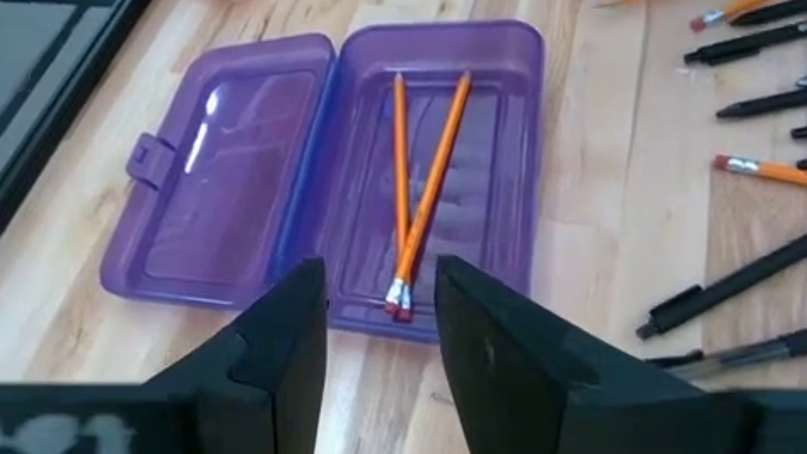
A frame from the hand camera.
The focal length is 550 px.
Input: To grab the orange pencil at column 396, row 84, do I steer left or right?
Output: right
Input: In image space from the wrist cam, does the gripper go up or down toward the black pen at column 696, row 299?
Output: down
Input: Please say if the black pen at column 696, row 299 is on the left or right of the tool.
Output: right
Input: With 30 cm more along my pointing direction, would I still be short of the black pen at column 696, row 299?
Output: No
